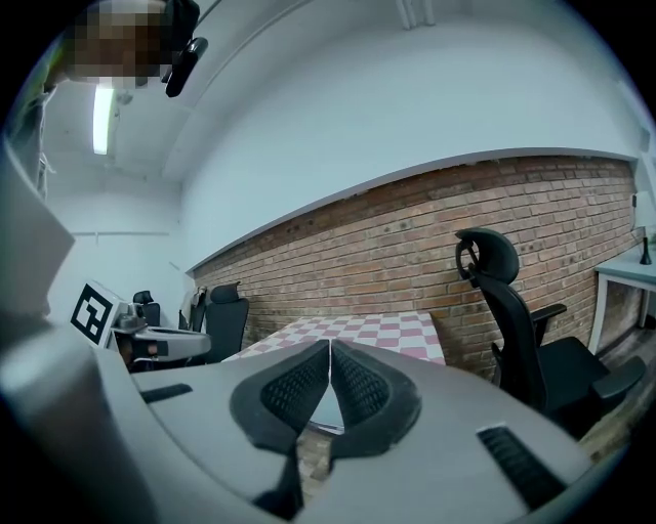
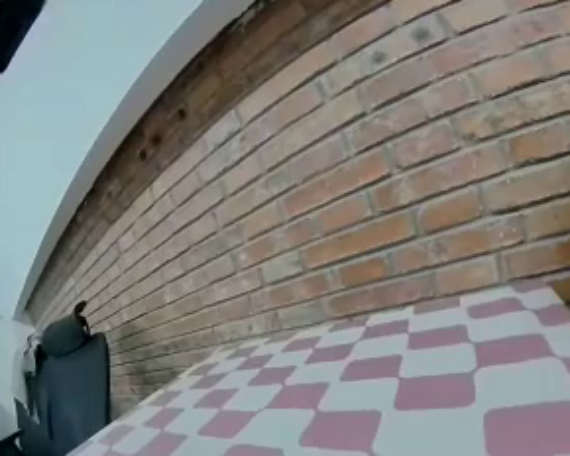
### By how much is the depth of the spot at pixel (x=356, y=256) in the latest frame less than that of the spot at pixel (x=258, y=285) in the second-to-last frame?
66.6 centimetres

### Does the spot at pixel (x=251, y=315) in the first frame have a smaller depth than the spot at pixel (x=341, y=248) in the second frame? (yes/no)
No

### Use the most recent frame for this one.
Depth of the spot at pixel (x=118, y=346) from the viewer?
117.0 centimetres

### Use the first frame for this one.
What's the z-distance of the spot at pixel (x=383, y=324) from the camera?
66.6 centimetres

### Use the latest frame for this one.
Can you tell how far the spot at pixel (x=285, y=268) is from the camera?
68.3 centimetres

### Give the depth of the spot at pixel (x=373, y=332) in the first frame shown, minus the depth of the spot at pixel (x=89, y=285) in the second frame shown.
-58.1 centimetres

